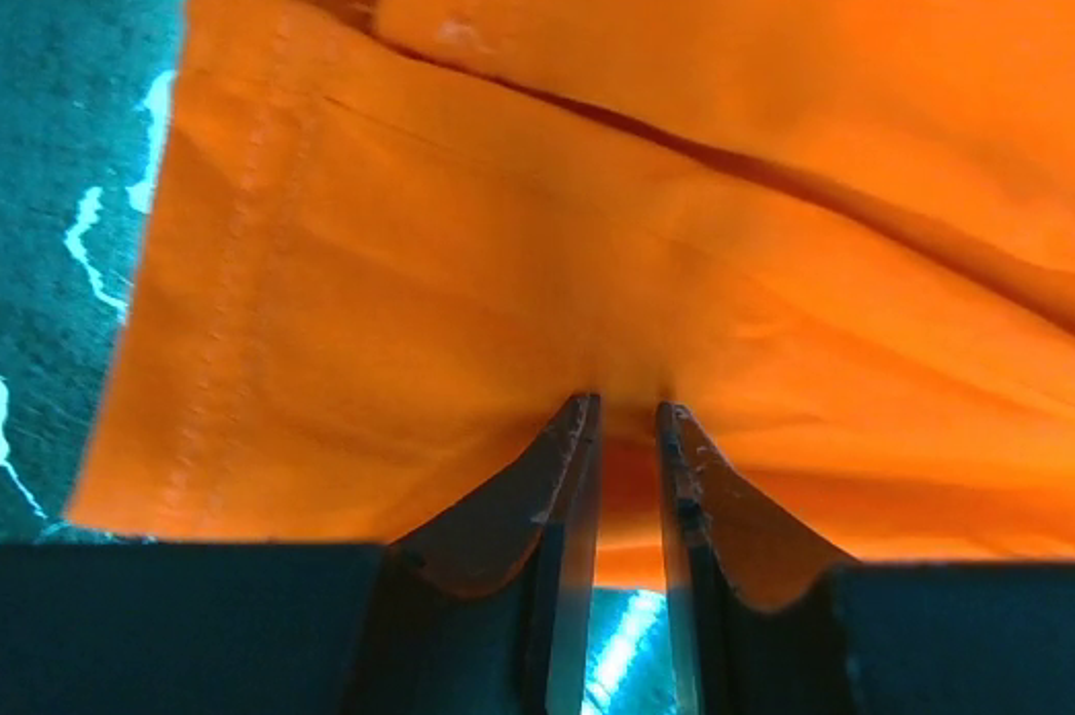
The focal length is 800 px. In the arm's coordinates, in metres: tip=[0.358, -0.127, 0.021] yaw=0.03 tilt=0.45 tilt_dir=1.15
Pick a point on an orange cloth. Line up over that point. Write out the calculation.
Orange cloth: at (866, 140)
Going straight down, the gripper lands at: (626, 422)
Error right in the picture ~ 0.040 m
Error up in the picture ~ 0.052 m
Picture right, in the arm's axes = (cos(yaw), sin(yaw)) = (cos(0.03), sin(0.03)) = (1.000, 0.030)
Picture up, in the arm's axes = (-sin(yaw), cos(yaw)) = (-0.030, 1.000)
Move = error right * picture right + error up * picture up = 0.040 * (1.000, 0.030) + 0.052 * (-0.030, 1.000) = (0.038, 0.053) m
New position = tip + move = (0.358, -0.127) + (0.038, 0.053) = (0.396, -0.074) m
Length of the move = sqrt(0.038**2 + 0.053**2) = 0.065 m
Lined up before the move (within 0.02 m)? 0.065 >= 0.02, so no
